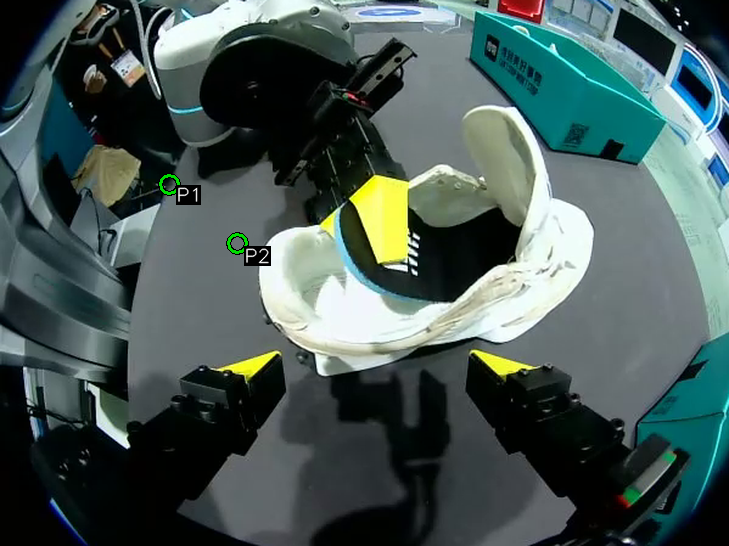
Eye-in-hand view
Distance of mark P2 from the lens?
260mm
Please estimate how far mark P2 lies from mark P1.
233mm
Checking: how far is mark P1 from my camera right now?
326mm
